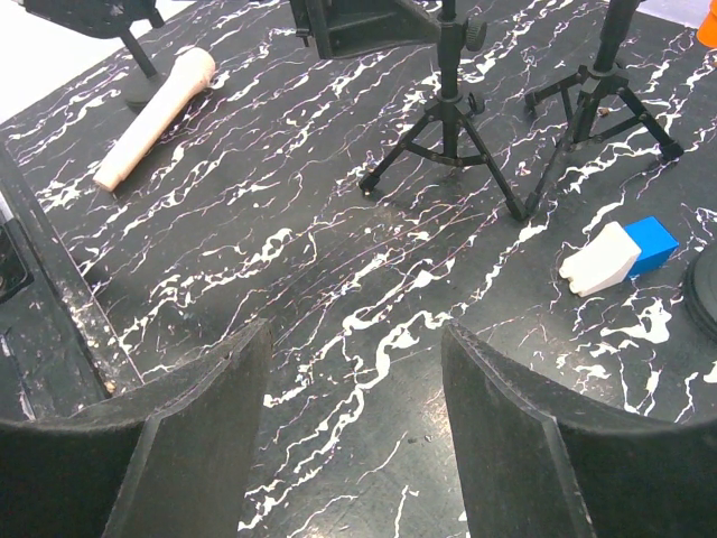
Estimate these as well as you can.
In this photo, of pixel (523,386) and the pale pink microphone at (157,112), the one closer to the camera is pixel (523,386).
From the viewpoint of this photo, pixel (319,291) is 42 centimetres away.
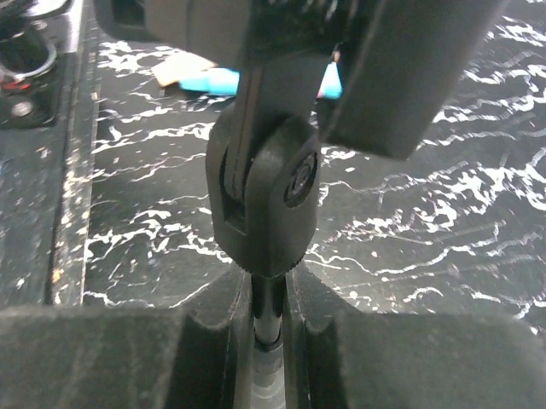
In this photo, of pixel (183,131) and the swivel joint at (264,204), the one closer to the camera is the swivel joint at (264,204).
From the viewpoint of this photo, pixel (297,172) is 7 centimetres away.
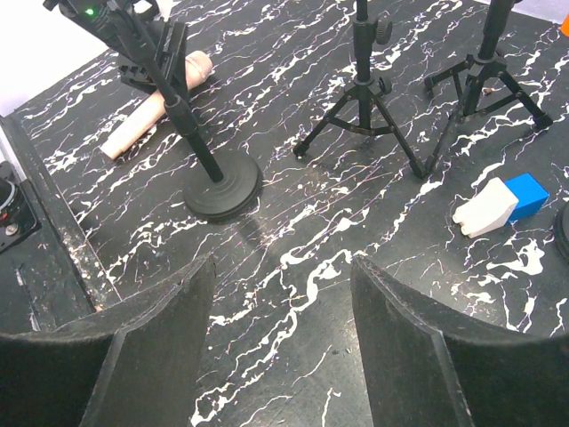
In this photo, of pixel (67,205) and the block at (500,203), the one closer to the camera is the block at (500,203).
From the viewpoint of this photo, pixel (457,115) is 39 centimetres away.
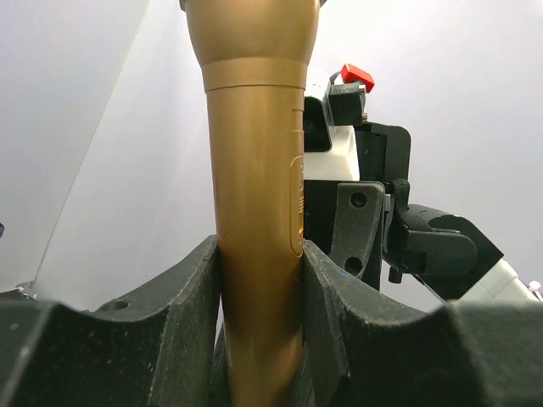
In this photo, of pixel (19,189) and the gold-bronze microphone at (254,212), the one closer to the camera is the gold-bronze microphone at (254,212).
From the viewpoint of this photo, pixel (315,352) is 10 centimetres away.
